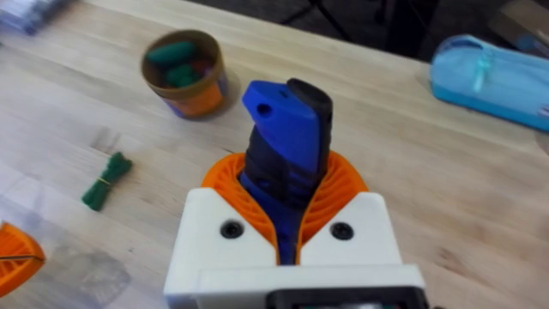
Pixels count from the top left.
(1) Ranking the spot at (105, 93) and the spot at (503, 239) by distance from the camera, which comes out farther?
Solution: spot at (105, 93)
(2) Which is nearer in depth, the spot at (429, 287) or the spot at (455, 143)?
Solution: spot at (429, 287)
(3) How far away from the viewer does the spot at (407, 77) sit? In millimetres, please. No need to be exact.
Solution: 653
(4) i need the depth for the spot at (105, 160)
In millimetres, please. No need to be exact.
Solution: 592
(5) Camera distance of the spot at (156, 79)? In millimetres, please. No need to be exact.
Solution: 558
